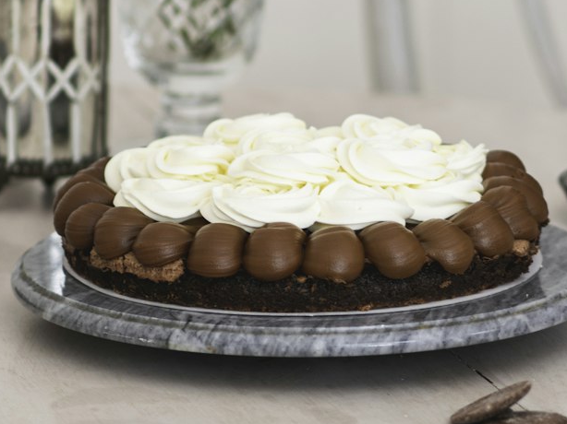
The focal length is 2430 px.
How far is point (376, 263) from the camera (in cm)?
121.3
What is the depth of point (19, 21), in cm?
150.8
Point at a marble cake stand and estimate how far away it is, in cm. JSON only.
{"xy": [316, 331], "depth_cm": 119.8}
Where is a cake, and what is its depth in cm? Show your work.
Position in the image: (304, 217)
Edges: (54, 221), (544, 213)
Span in pixels = √((544 - 54)² + (221 - 213)²) = 490 px
Physical span ≈ 25.1 cm
Distance = focal length · physical span / span in pixels = 2430 · 25.1 / 490 = 124.5 cm
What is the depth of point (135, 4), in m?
1.66
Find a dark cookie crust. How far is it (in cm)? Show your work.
Position in the image: (309, 285)
Edges: (85, 276), (524, 268)
Span in pixels = √((524 - 85)² + (276 - 268)²) = 439 px
Physical span ≈ 22.2 cm
Distance = focal length · physical span / span in pixels = 2430 · 22.2 / 439 = 122.9 cm
